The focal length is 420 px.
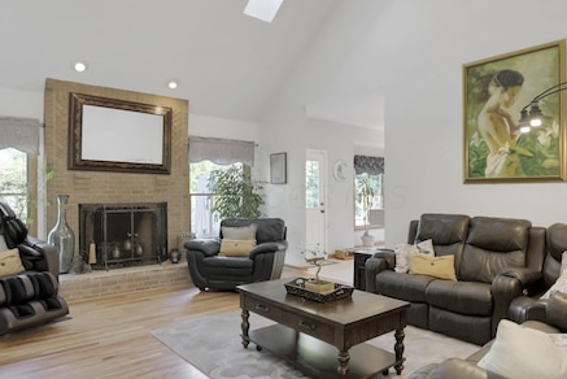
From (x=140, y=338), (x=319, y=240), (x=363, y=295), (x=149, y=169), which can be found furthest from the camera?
(x=319, y=240)

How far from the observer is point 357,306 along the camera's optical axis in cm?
269

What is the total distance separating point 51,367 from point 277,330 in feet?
5.24

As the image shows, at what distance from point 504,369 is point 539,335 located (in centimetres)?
18

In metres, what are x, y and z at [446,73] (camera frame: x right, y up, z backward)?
(1.79, 1.27, -4.45)

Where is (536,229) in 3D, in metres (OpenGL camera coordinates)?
(2.23, -0.35, -3.49)

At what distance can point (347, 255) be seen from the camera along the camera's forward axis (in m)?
7.43

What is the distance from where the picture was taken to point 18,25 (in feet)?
15.6

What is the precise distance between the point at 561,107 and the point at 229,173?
15.6ft

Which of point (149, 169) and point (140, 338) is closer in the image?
point (140, 338)

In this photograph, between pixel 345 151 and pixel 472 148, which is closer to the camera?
pixel 472 148

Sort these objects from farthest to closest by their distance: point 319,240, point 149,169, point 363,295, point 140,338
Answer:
point 319,240, point 149,169, point 140,338, point 363,295

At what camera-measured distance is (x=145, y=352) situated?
3337mm

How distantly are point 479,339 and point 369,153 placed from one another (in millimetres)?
5562

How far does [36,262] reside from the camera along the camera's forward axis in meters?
4.08

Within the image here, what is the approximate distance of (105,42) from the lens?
5.25 meters

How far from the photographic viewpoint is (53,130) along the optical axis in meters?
5.35

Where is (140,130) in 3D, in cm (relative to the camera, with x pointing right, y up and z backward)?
(-192, 80, -598)

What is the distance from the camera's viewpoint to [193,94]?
6344mm

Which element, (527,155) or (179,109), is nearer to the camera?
(527,155)

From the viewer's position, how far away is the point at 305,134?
6752mm

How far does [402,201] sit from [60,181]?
13.6ft

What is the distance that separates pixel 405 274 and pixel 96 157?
4.12 m
